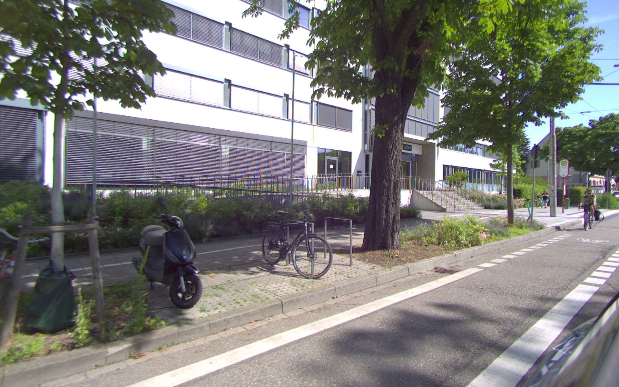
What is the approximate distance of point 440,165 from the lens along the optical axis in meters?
33.2

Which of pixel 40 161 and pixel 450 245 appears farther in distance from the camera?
pixel 40 161

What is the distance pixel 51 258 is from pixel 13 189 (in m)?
2.36

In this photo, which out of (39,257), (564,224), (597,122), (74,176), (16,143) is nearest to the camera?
(39,257)

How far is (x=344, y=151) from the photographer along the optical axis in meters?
26.9

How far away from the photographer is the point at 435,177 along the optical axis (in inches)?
1085

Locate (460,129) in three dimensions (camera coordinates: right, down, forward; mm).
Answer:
(6883, -2559, 14186)

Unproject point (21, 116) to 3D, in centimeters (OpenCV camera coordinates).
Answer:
(-976, -240, 1098)

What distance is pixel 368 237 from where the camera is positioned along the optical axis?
7254mm

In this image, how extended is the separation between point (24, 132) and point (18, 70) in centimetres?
1024

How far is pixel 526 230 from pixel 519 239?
1.97 metres

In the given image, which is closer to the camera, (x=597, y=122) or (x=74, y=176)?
(x=74, y=176)

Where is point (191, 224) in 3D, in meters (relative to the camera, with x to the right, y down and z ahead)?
(-3.01, 0.89, 8.43)

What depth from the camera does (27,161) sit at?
11171 mm

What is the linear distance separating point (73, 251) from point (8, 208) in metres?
1.60

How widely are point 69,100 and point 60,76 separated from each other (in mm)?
300

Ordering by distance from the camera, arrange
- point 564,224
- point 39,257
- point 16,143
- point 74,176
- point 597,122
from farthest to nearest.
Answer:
point 597,122, point 564,224, point 74,176, point 16,143, point 39,257

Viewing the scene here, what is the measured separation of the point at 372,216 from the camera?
23.5ft

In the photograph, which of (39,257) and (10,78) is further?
(39,257)

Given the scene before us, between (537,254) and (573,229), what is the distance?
7615mm

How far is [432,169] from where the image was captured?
90.8ft

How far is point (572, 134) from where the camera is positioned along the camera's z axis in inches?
1370

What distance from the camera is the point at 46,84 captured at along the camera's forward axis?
323 cm
